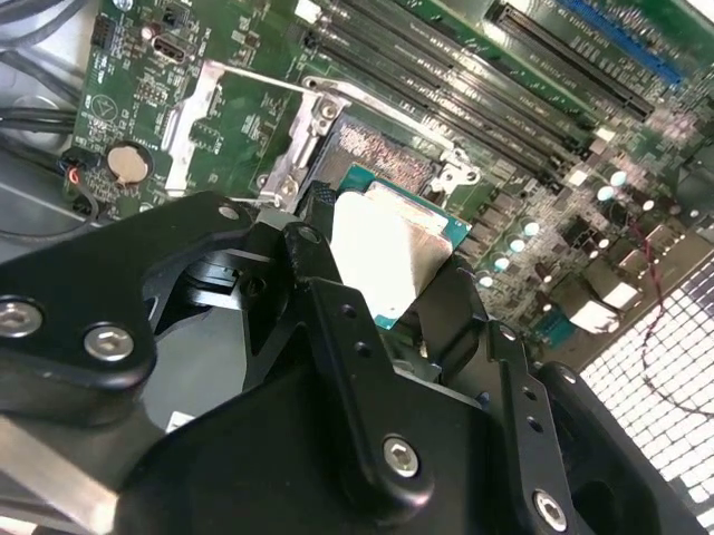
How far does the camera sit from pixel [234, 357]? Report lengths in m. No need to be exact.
I'd say 0.22 m.
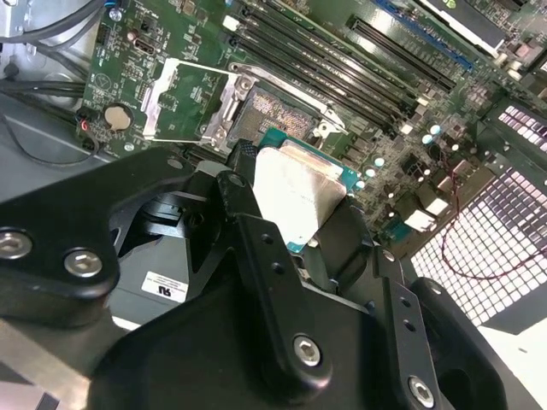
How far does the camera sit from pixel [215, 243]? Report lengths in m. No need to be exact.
I'd say 0.10 m.
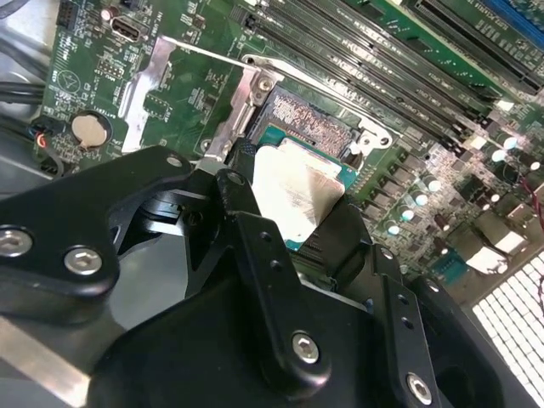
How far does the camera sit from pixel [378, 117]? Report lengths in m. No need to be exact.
I'd say 0.20 m.
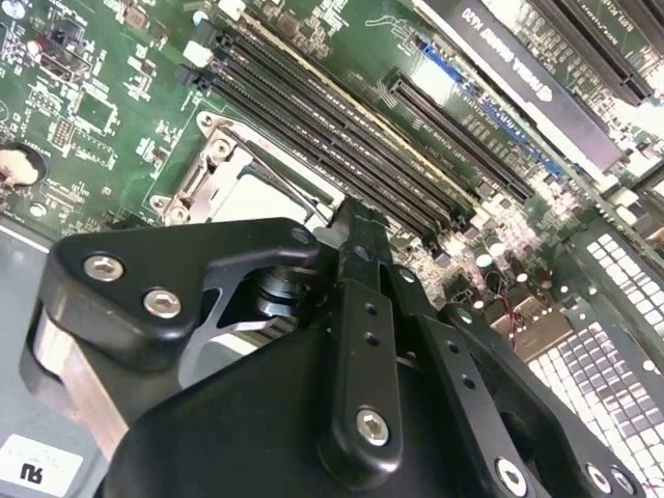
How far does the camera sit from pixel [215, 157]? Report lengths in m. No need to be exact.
I'd say 0.20 m.
